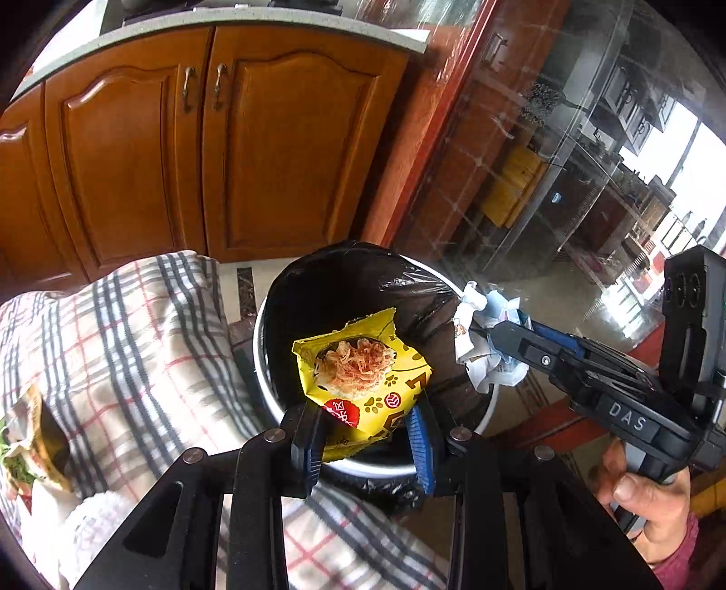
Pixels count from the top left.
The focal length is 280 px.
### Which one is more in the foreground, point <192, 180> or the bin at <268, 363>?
The bin at <268, 363>

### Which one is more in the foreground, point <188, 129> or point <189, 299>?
Point <189, 299>

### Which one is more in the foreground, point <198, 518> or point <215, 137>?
Point <198, 518>

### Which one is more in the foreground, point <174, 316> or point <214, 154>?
Point <174, 316>

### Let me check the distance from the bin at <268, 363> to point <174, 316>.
About 89 mm

